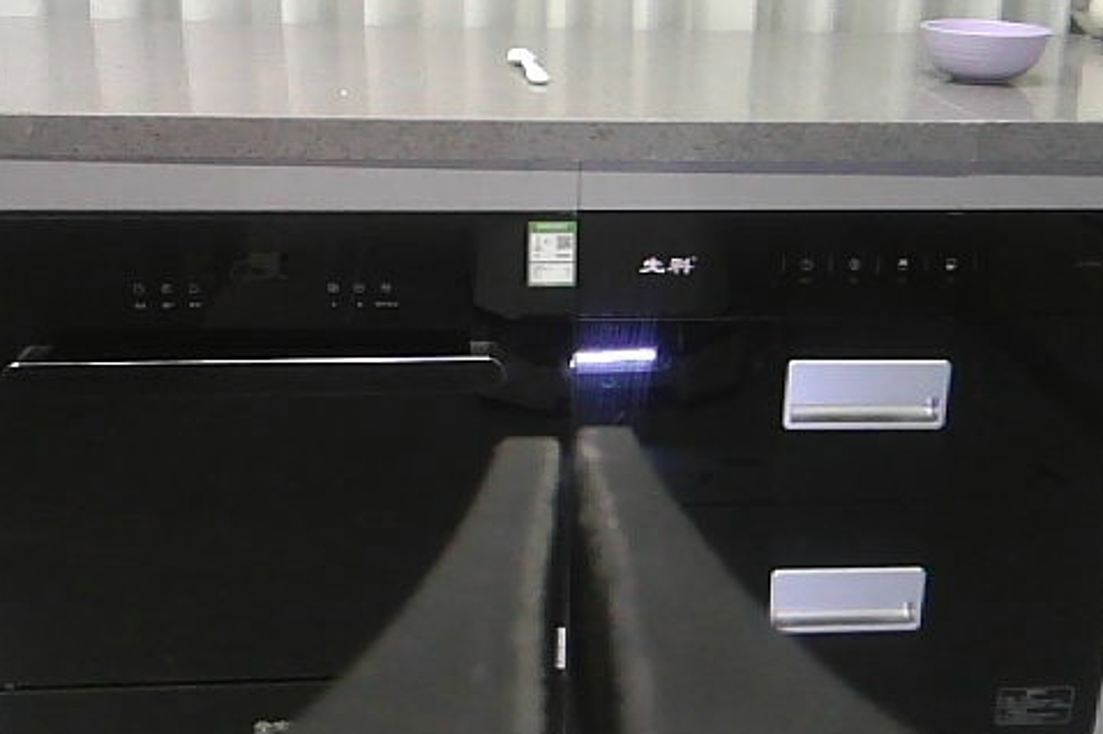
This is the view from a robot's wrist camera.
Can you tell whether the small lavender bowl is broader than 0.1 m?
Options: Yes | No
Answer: No
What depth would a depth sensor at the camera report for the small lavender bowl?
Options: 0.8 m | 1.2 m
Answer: 1.2 m
